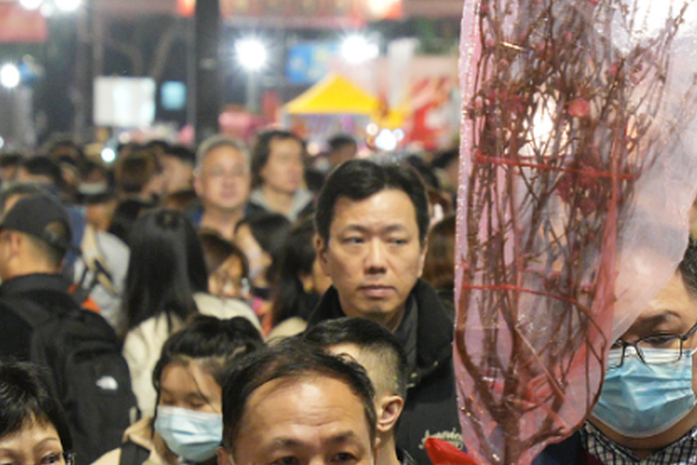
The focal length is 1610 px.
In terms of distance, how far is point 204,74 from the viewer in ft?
56.1

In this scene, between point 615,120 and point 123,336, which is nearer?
point 615,120

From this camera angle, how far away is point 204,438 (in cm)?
468

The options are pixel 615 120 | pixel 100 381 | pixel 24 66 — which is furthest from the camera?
pixel 24 66

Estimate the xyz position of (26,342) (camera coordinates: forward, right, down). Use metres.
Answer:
(6.48, -1.30, 0.44)

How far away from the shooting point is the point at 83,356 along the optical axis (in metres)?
6.23

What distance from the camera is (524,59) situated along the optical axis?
2.76m

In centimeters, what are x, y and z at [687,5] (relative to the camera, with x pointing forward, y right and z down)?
(275, 57, -38)

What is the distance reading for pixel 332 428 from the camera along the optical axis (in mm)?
3123

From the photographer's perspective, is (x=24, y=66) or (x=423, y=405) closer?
(x=423, y=405)

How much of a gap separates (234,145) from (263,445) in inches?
277

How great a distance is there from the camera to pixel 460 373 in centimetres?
283

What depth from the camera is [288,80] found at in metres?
55.5

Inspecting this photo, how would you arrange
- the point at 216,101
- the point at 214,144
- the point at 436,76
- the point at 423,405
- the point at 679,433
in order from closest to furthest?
the point at 679,433
the point at 423,405
the point at 214,144
the point at 216,101
the point at 436,76

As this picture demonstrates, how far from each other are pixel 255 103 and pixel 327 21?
14.9 meters

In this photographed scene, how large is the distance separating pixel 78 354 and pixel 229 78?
63659 mm

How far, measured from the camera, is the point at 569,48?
272 centimetres

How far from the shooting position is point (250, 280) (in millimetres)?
9639

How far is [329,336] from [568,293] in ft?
5.58

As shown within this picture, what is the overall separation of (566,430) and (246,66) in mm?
51082

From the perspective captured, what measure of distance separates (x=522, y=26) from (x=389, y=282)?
2365mm

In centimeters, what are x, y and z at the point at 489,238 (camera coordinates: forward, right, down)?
(279, 24, 1)

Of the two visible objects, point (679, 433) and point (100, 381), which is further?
point (100, 381)
